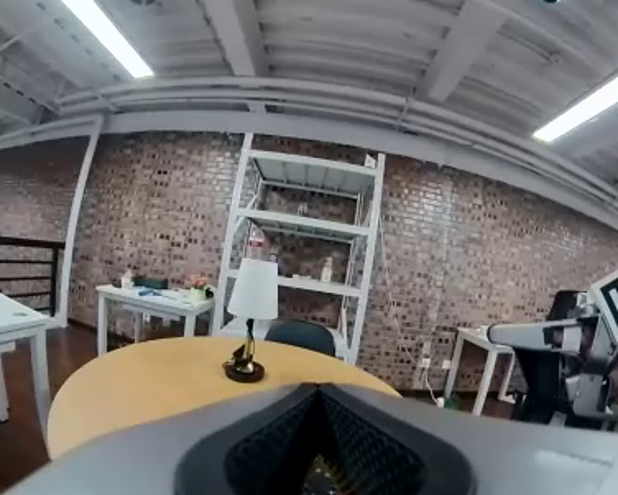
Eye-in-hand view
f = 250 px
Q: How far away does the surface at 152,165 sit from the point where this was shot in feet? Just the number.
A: 7.6
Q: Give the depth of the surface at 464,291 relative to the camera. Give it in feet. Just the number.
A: 7.3
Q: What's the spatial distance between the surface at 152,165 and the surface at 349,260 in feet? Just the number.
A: 7.4
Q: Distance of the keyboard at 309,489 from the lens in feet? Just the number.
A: 1.0
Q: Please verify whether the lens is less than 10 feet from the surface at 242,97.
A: Yes.
